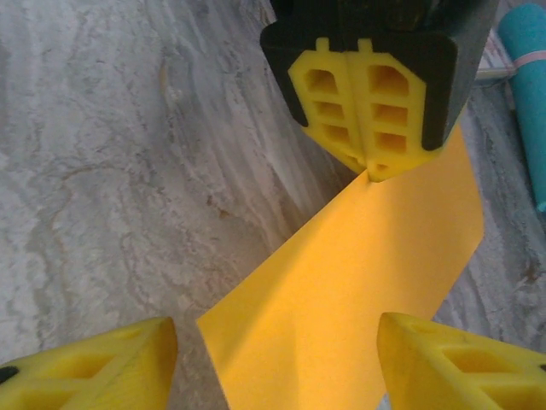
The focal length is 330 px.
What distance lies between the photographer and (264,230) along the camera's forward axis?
5.76 inches

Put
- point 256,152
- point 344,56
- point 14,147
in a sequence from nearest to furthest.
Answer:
point 344,56, point 14,147, point 256,152

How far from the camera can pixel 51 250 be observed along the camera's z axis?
0.107m

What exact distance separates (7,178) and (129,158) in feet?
0.127

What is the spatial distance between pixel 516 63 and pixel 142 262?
0.359 m

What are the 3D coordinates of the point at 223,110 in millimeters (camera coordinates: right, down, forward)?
(-24, -44, 156)

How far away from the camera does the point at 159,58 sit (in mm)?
149

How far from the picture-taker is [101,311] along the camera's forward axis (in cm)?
10.8

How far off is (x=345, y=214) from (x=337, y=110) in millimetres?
40

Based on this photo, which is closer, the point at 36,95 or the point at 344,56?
the point at 344,56

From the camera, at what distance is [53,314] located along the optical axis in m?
0.102

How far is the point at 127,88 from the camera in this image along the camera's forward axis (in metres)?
0.137

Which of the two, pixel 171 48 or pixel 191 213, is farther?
pixel 171 48

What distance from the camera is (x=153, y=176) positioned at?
0.429 ft

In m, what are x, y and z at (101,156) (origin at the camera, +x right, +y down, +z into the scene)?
(-0.065, -0.018, 0.124)

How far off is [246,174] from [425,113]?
0.084 m

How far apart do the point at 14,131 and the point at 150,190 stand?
48 mm

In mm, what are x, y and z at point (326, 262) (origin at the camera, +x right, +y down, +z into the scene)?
(19, 21, 121)

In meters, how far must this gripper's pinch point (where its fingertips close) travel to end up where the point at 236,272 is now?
0.045

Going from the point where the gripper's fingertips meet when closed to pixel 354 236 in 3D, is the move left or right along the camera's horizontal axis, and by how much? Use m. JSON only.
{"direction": "right", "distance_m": 0.030}

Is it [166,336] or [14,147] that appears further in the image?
[14,147]

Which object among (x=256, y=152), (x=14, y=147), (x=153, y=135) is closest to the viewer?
(x=14, y=147)

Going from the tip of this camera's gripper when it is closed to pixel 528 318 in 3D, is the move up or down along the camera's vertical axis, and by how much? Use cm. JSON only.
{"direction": "down", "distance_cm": 3.9}

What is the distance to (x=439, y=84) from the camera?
0.076m

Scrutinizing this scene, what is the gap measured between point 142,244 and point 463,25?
11.4 cm

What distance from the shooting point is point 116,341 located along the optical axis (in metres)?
0.075

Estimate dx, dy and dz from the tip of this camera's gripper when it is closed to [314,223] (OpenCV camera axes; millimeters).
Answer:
(13, -29, 24)
